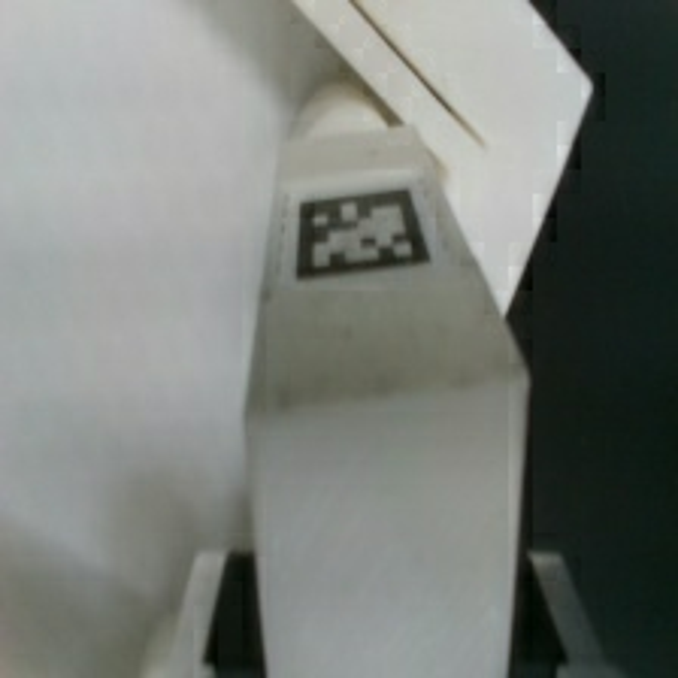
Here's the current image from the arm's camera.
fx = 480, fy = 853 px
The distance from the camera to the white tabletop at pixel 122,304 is 6 inches.
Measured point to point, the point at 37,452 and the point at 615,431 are 8 inches apart.
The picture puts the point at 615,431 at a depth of 7 inches.
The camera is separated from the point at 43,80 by 5 inches.
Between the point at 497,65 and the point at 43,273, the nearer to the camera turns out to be the point at 497,65.
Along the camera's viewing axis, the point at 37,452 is 6 inches out.
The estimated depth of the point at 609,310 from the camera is 7 inches.
